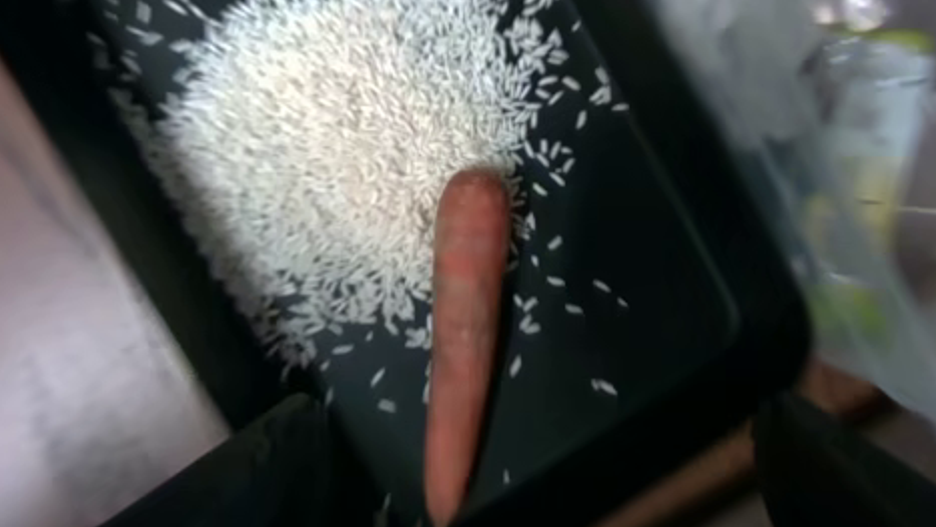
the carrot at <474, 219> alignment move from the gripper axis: Left by 2.2 cm, then down by 3.3 cm.
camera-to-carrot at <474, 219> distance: 22.3 cm.
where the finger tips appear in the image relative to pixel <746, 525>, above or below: Above.
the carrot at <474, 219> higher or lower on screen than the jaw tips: Higher.
